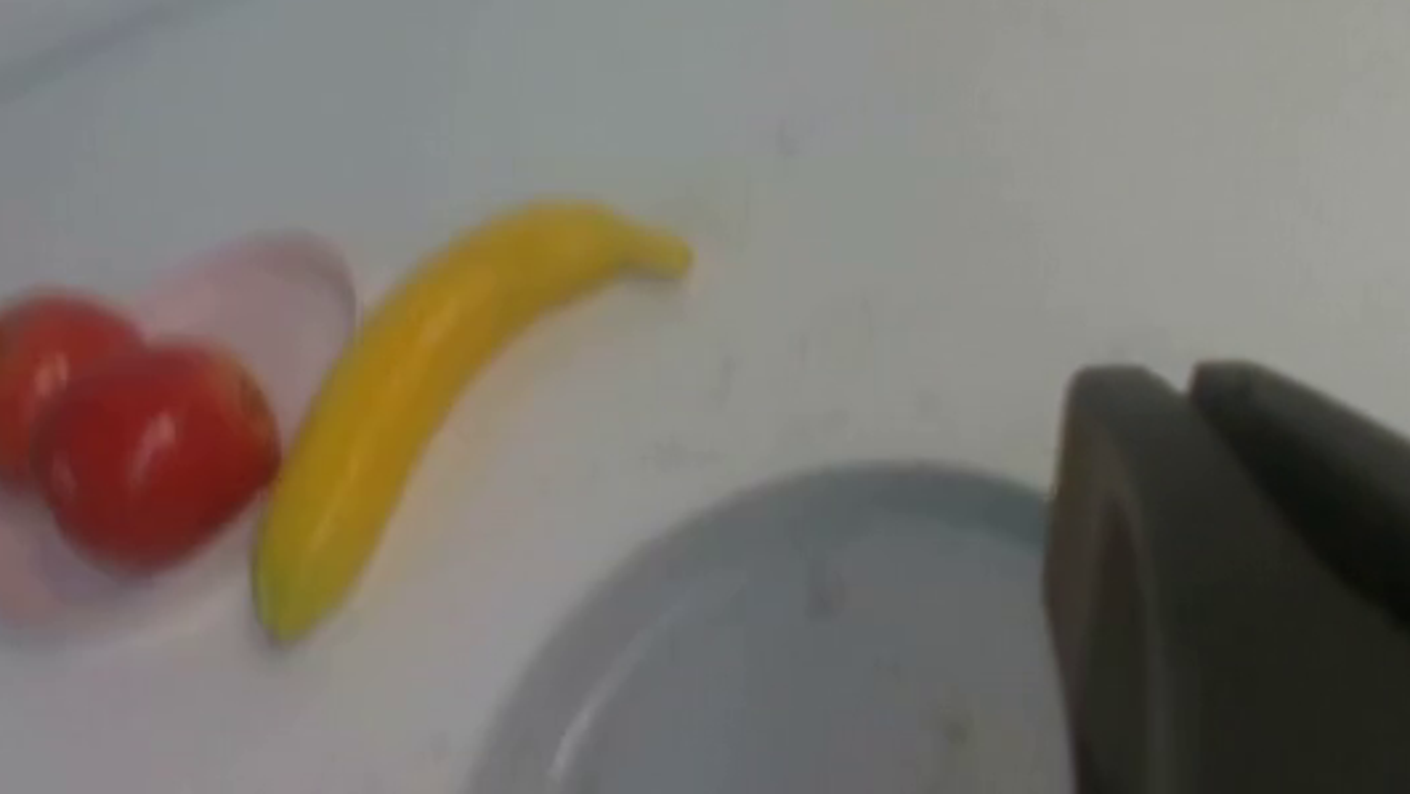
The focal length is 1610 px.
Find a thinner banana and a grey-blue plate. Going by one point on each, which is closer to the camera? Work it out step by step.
Thinner banana: pixel (423, 383), depth ≈ 53.1 cm
Grey-blue plate: pixel (789, 662), depth ≈ 41.5 cm
Depths: 41.5 < 53.1
Answer: grey-blue plate
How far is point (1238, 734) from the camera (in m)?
0.071
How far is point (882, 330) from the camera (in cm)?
47.7
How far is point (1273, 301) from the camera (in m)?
0.412
